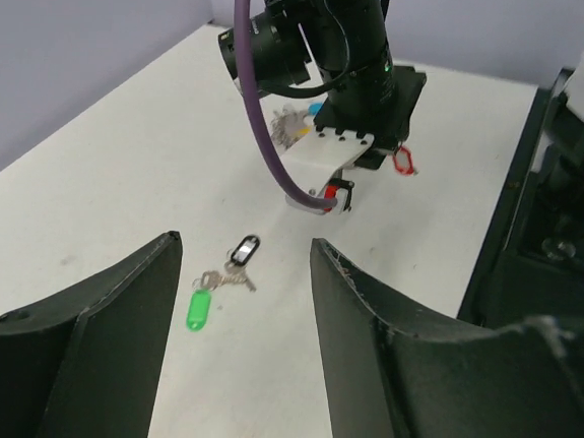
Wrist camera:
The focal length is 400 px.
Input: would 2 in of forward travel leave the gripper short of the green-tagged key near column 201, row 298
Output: Yes.
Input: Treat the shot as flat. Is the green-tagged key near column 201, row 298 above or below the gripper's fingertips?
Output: Below.
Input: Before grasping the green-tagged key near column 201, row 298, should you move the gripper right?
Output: No.
